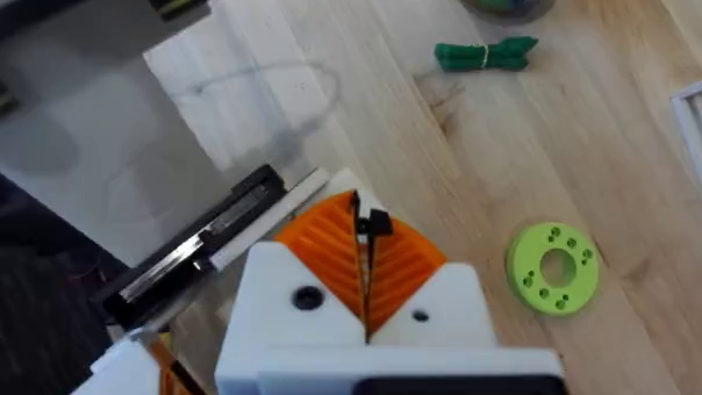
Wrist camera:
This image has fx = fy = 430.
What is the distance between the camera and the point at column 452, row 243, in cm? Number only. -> 41.7
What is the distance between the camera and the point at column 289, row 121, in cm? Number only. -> 41.6
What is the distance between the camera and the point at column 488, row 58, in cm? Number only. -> 43.0
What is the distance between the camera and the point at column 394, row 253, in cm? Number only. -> 17.1
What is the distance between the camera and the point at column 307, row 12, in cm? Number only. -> 43.4
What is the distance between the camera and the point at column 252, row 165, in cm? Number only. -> 40.6
